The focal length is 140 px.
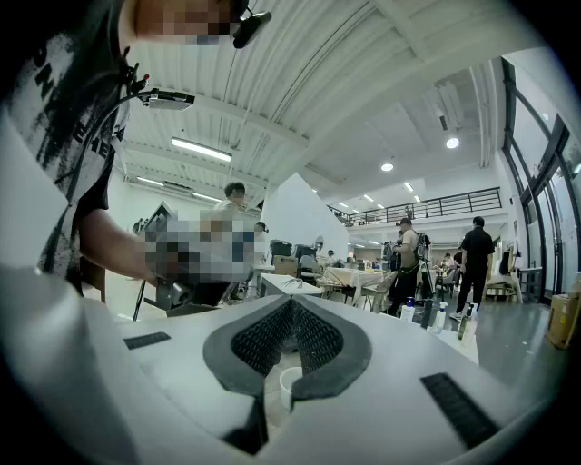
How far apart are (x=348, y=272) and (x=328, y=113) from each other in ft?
6.79

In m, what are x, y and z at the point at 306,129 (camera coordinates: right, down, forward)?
(0.202, -1.441, 1.730)

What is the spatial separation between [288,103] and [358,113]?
83.6cm

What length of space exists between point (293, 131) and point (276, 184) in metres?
1.49

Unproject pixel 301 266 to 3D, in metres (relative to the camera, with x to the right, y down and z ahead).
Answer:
(0.195, 0.767, 2.772)

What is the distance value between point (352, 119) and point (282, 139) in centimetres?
97.5

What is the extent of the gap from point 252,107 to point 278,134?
505 mm

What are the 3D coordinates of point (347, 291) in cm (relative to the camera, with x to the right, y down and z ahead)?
(74.9, 84.5, 171.9)

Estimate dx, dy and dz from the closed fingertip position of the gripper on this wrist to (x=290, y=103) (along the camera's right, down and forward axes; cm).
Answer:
(-1.1, -158.8, 123.8)

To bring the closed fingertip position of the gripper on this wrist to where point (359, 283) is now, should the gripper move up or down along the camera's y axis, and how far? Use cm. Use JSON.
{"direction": "down", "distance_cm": 62.1}

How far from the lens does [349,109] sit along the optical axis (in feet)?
3.78

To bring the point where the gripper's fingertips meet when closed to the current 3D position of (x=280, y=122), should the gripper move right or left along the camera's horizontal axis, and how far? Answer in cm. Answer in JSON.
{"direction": "left", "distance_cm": 16.6}

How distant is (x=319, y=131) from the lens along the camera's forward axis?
5.378 feet

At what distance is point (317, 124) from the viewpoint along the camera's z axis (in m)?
1.62

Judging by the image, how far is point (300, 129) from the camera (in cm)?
174.1

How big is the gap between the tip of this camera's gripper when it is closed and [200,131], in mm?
2922

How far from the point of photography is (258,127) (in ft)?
5.18

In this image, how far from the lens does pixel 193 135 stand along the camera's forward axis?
1904 millimetres

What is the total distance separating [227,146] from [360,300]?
10.906ft

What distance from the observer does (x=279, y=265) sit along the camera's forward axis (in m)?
3.05

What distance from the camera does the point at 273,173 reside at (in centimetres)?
303.5

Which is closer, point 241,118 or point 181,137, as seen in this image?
point 241,118

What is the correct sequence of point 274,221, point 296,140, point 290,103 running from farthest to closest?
point 274,221 → point 296,140 → point 290,103

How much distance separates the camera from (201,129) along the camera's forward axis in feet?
5.84

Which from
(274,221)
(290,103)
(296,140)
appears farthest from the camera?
(274,221)

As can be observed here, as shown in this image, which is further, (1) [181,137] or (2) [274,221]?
(2) [274,221]
